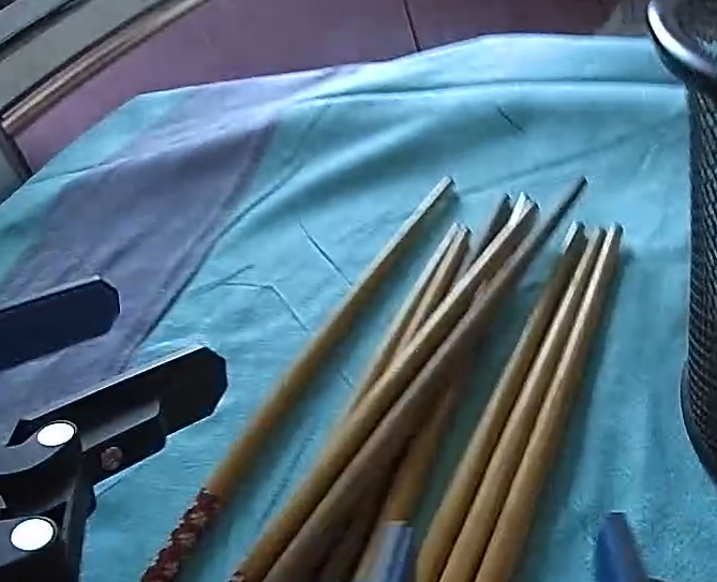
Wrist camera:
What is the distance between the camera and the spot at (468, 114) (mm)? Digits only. 284
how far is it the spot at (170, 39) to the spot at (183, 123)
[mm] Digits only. 366
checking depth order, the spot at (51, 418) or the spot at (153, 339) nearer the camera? spot at (51, 418)
